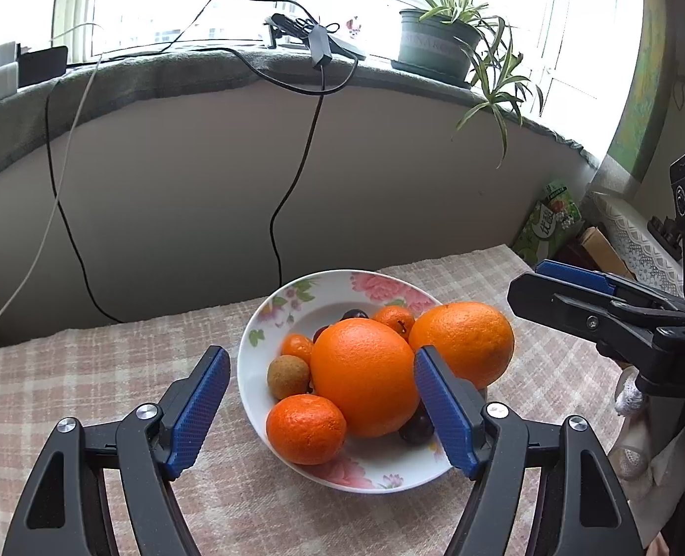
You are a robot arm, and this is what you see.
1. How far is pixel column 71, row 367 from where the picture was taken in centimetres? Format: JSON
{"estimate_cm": 16.1}
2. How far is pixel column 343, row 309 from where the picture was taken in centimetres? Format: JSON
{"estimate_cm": 25.1}
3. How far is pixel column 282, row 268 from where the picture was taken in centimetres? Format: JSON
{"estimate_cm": 42.4}
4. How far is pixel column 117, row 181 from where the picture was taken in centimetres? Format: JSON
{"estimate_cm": 23.4}
